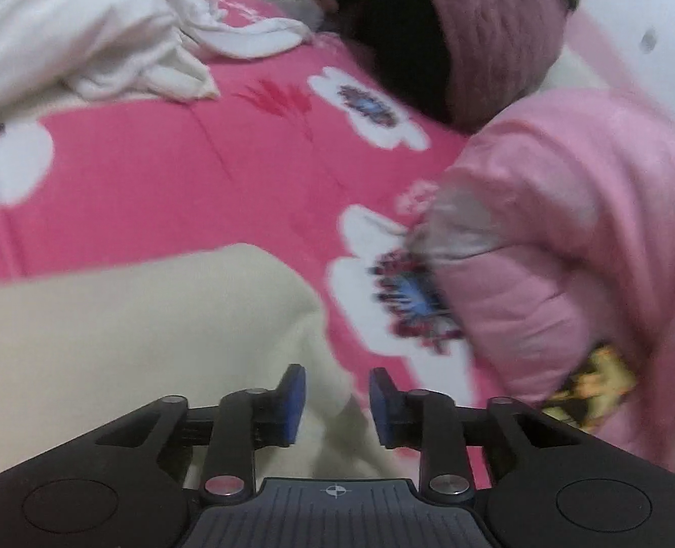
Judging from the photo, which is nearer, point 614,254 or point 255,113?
point 614,254

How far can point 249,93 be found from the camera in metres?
0.428

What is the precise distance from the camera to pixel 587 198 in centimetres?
26.7

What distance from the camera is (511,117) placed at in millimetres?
320

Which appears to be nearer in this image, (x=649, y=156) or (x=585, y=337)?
(x=649, y=156)

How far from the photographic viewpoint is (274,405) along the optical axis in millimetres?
96

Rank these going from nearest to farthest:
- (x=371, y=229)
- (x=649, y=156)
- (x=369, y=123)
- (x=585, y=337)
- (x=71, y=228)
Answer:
(x=71, y=228)
(x=649, y=156)
(x=585, y=337)
(x=371, y=229)
(x=369, y=123)

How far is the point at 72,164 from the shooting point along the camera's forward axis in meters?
0.232

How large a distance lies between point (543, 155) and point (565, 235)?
0.073 m

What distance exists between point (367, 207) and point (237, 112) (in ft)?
0.603

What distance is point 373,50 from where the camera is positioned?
0.773m

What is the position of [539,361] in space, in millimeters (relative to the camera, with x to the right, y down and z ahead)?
(198, 84, 328)

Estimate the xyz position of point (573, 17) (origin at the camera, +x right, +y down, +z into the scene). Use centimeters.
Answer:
(74.0, -81.9, 81.7)

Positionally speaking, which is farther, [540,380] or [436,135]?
[436,135]

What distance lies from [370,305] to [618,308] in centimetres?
25.2

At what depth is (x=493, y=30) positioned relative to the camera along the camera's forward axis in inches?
24.57

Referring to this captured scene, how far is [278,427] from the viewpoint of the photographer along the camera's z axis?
0.092 metres

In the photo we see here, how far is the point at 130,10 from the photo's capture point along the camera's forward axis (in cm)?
24.7

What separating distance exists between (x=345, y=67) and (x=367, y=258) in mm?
519

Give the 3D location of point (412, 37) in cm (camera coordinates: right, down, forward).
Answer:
(15.4, -49.4, 67.1)

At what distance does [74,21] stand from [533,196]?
0.421m

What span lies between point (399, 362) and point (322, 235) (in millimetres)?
135

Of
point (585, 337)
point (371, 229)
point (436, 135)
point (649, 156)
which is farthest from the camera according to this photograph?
point (436, 135)
